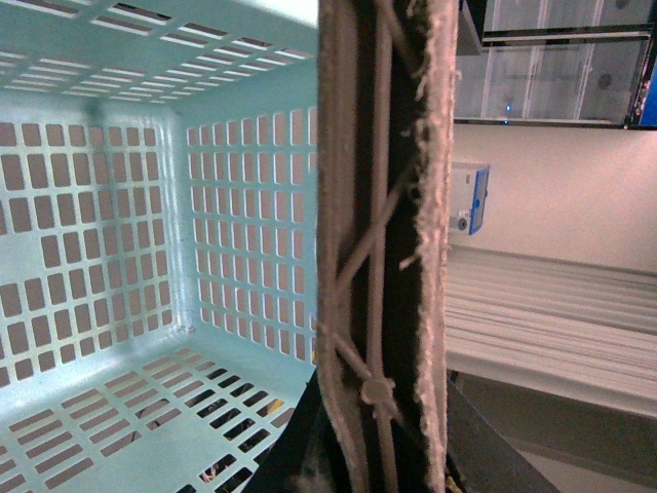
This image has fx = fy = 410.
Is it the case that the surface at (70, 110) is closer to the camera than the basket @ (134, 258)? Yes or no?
Yes
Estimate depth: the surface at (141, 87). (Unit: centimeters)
Roughly 27.8 centimeters from the viewpoint.
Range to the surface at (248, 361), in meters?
I'd estimate 0.356 meters.
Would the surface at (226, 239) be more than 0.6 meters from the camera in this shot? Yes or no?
No
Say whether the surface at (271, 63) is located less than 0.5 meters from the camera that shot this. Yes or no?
Yes
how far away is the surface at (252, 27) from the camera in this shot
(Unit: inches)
Estimated at 7.1 inches.
